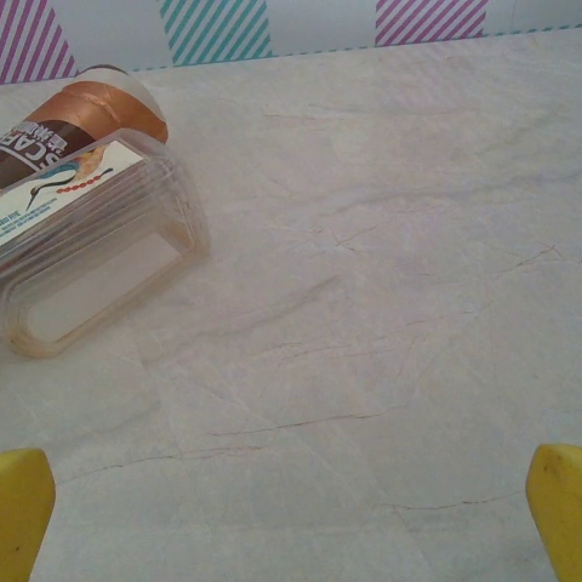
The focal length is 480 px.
What horizontal-and-vertical displacement aligns the gripper with the brown bottle, in cm? Count left and up as positive.
9.1, 5.3

Robot self-check: advance 9 cm in gripper direction; still short of the brown bottle? Answer yes or no.
Yes

